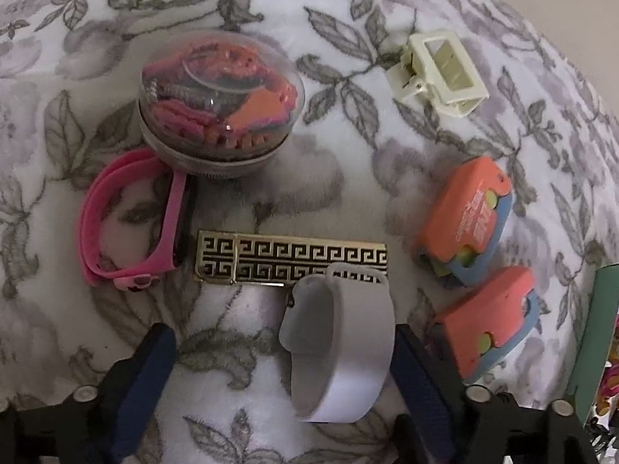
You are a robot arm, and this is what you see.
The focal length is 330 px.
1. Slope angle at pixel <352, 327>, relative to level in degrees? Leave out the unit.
20
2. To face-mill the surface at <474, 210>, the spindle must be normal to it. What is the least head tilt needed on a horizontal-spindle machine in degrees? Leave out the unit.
89
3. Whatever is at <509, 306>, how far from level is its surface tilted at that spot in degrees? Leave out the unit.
2
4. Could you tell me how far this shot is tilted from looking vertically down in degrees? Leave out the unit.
17
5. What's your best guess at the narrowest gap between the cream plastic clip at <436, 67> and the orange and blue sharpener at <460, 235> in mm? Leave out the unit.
32
